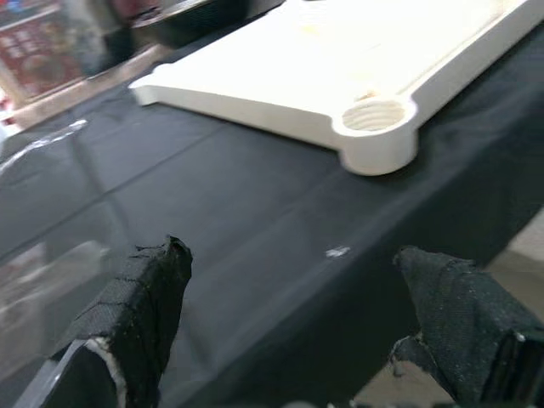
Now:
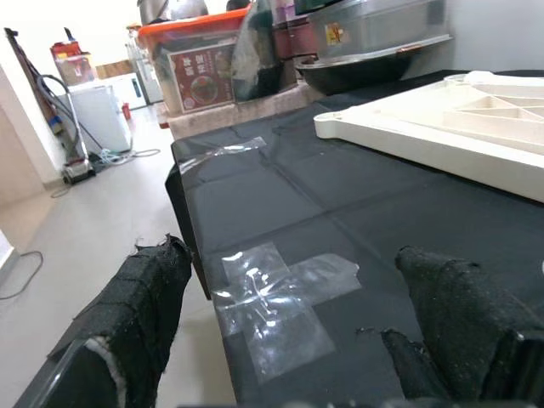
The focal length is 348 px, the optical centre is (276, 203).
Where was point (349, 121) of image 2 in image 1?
[159, 83]
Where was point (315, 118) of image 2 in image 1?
[132, 85]
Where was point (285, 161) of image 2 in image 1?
[98, 140]
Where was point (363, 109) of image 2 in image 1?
[177, 65]
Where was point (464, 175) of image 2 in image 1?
[243, 121]
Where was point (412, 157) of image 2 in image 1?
[209, 110]
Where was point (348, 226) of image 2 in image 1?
[120, 205]
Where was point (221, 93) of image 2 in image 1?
[66, 70]
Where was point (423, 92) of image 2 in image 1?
[246, 32]
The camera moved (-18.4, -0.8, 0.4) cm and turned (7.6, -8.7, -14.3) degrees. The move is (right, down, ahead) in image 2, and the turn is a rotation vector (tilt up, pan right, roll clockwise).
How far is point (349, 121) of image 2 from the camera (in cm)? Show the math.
In image 1: (159, 83)
Lens distortion: small
With the camera's turn undone = (159, 83) rotated by (-7.6, 8.7, 14.3) degrees = (243, 118)
Disparity in x = 243 - 349 = -106 px
Pixels from centre = 243 - 276 = -33 px
Depth = (focal length · move right - pixels from centre · move ahead) / disparity = (348 · (-18.4) - (-33) · 0.4) / (-106) = (-6403.2 - (-13.2)) / (-106) = -6390 / (-106) = 60.3 cm
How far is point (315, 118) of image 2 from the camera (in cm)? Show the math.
In image 1: (132, 85)
Lens distortion: small
With the camera's turn undone = (132, 85) rotated by (-7.6, 8.7, 14.3) degrees = (219, 115)
Disparity in x = 219 - 315 = -96 px
Pixels from centre = 219 - 276 = -57 px
Depth = (focal length · move right - pixels from centre · move ahead) / disparity = (348 · (-18.4) - (-57) · 0.4) / (-96) = (-6403.2 - (-22.8)) / (-96) = -6380.4 / (-96) = 66.5 cm
